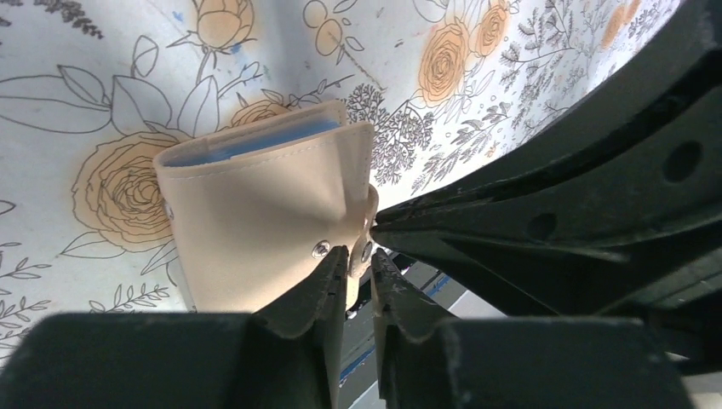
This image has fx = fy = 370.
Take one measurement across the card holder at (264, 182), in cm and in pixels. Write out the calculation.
Actual size ≈ 8.1 cm
Opposite edges: (176, 242), (376, 195)
Size in pixels = √((376 − 176)² + (242 − 195)²) = 205 px
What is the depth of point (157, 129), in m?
0.11
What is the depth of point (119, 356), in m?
0.03
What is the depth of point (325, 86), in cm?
14.1
